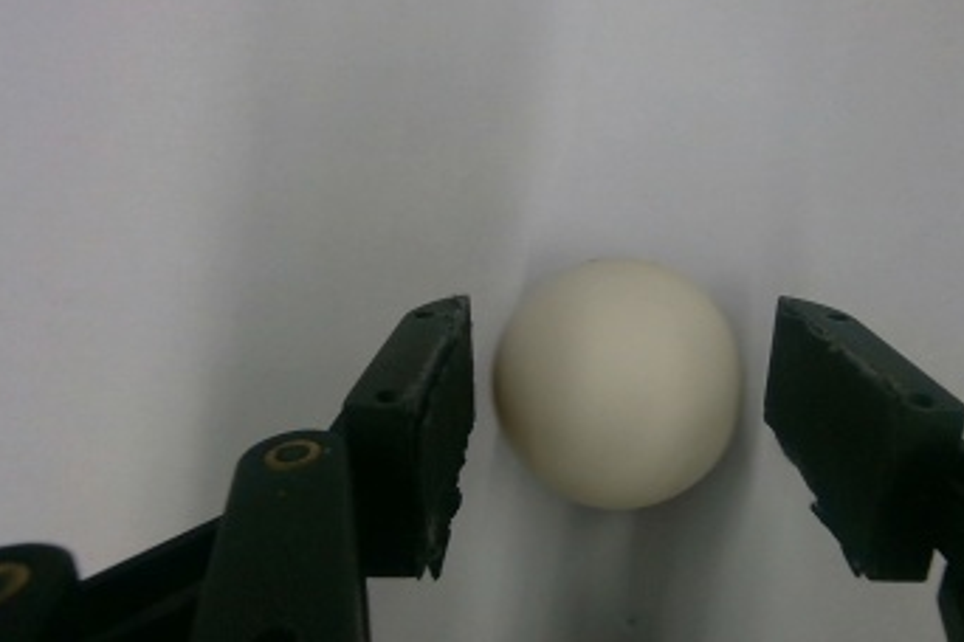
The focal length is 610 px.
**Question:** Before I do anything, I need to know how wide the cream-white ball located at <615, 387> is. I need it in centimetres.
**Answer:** That'd be about 3.9 centimeters.

